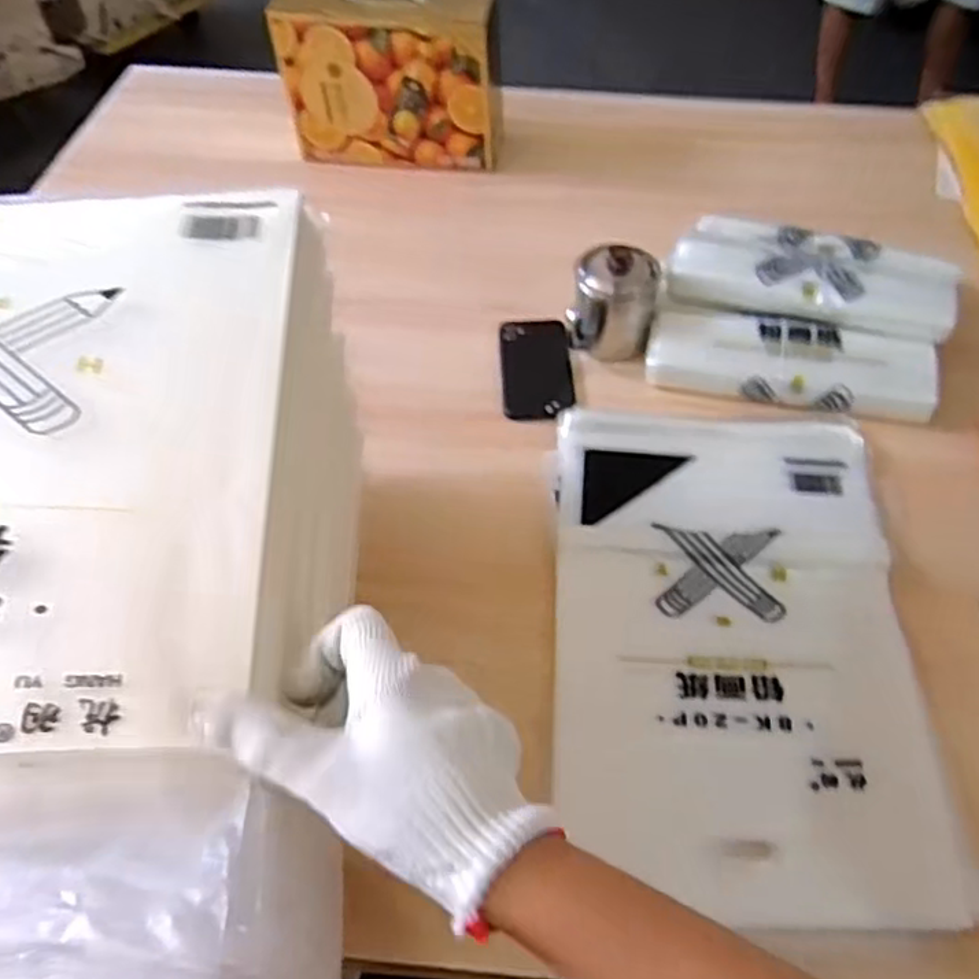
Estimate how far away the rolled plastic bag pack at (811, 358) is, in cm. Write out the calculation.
Edge pixels: (648, 342), (940, 387)
Actual span ≈ 31.3 cm
Apparent span = sqrt((940 - 648)^2 + (387 - 342)^2) = 295 px
Focal length ≈ 820 px
Distance = focal length * actual span / apparent span = 820 * 31.3 / 295 = 87.0 cm
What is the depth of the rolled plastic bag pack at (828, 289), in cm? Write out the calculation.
Edge pixels: (669, 254), (959, 303)
Actual span ≈ 32.5 cm
Apparent span = sqrt((959 - 669)^2 + (303 - 254)^2) = 294 px
Distance = focal length * actual span / apparent span = 820 * 32.5 / 294 = 90.6 cm
